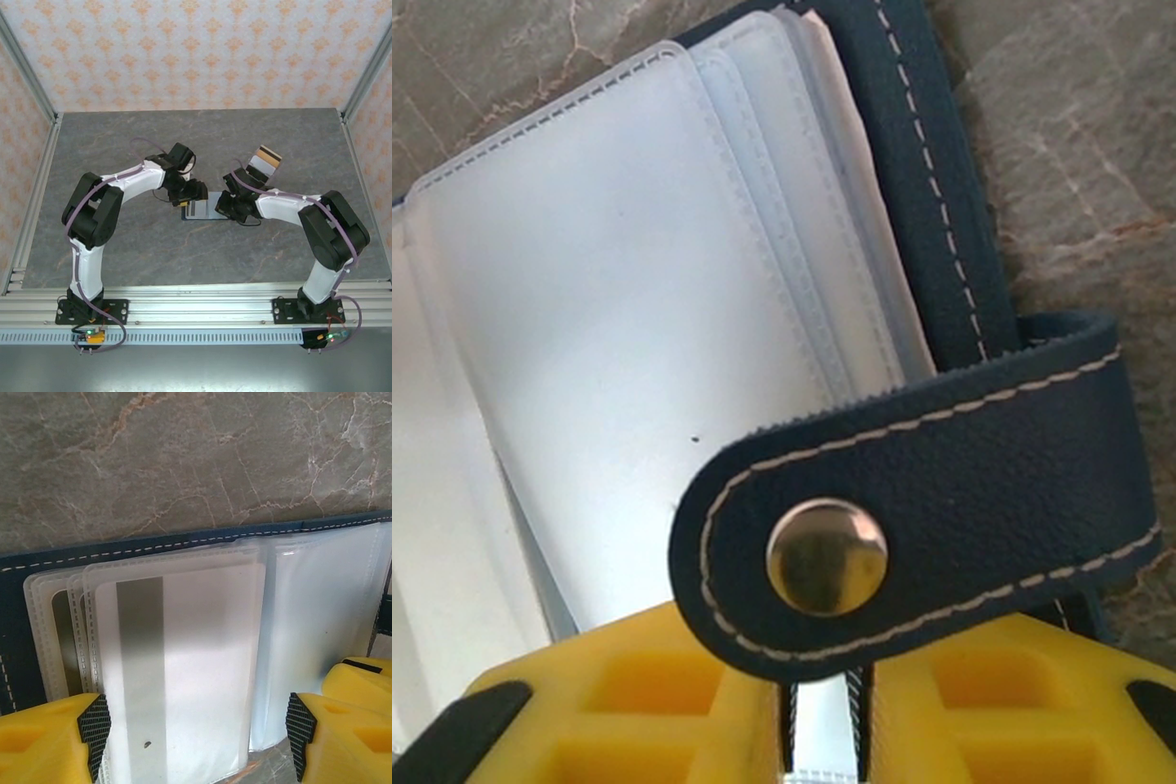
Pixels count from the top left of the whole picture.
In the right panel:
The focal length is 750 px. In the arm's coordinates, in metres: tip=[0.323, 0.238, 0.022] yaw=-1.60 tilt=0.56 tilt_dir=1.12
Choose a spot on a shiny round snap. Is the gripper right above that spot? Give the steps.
Shiny round snap: at (828, 557)
Spot straight below the gripper: (852, 575)
Error right in the image ≈ 0.015 m, ignoring height (the point only appears left of the landing spot because of the viewpoint)
Error up in the image ≈ 0.024 m
Image right, in the arm's axes = (cos(yaw), sin(yaw)) = (cos(-1.60), sin(-1.60)) = (-0.029, -1.000)
Image up, in the arm's axes = (-sin(yaw), cos(yaw)) = (1.000, -0.029)
Move = error right × image right + error up × image up = 0.015 × (-0.029, -1.000) + 0.024 × (1.000, -0.029) = (0.024, -0.016) m
Goal = tip + move = (0.323, 0.238) + (0.024, -0.016) = (0.347, 0.222) m
Length of the move = √(0.024² + (-0.016)²) = 0.029 m
Lined up (within 0.02 m)? 0.029 ≥ 0.02, so no
